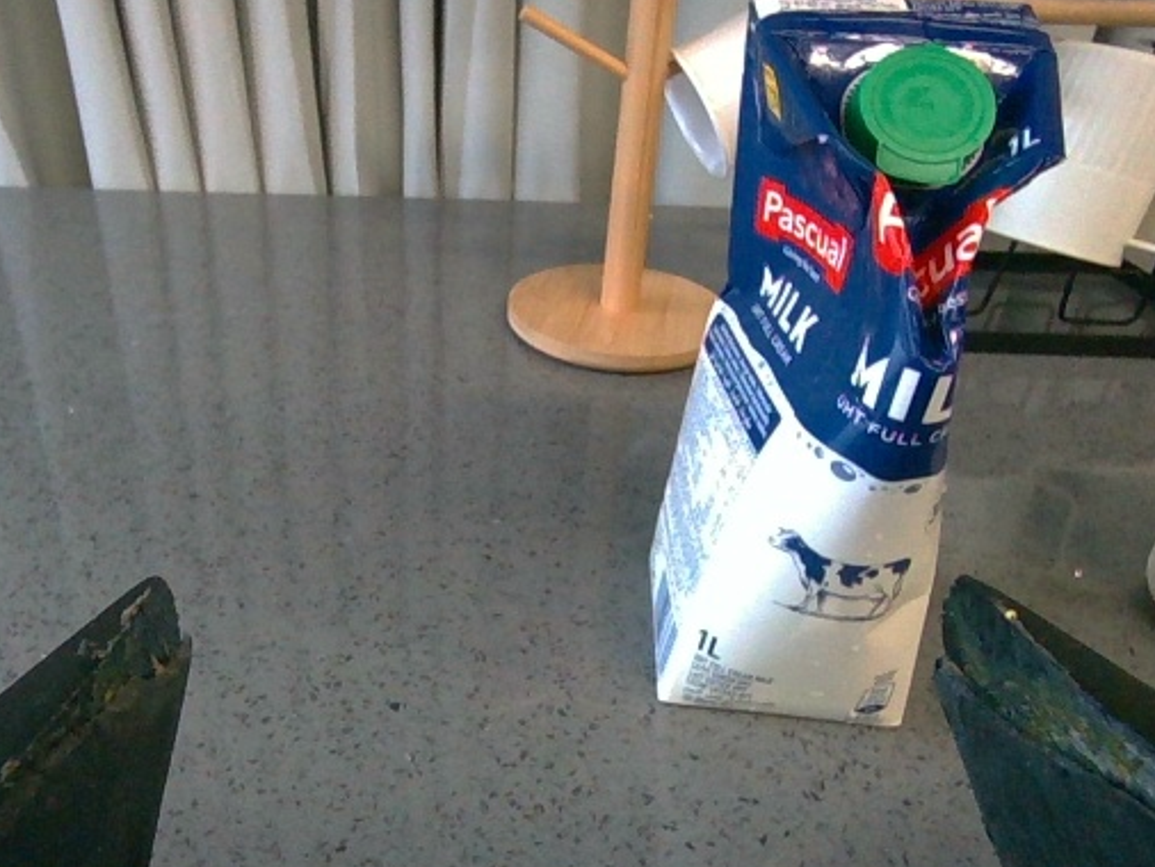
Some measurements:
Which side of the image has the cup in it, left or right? Right
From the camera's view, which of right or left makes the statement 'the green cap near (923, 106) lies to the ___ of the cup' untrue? Right
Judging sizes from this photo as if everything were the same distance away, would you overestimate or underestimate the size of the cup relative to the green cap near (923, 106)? Underestimate
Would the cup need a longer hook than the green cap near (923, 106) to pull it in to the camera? Yes
